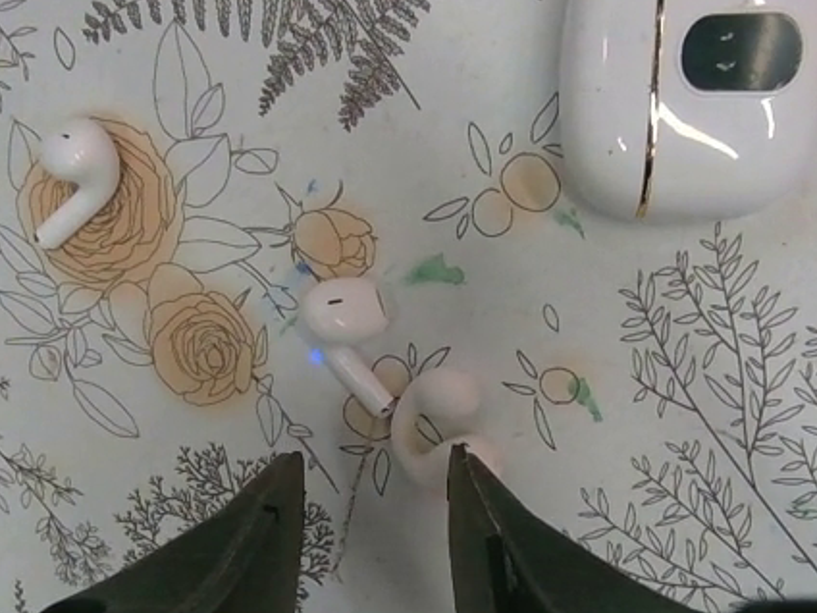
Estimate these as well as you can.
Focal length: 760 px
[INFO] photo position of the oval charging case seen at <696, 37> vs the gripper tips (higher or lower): higher
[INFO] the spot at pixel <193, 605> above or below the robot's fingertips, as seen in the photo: below
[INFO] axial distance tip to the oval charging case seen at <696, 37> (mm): 42
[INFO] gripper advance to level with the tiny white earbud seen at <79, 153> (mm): 60
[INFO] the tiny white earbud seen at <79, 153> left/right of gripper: left
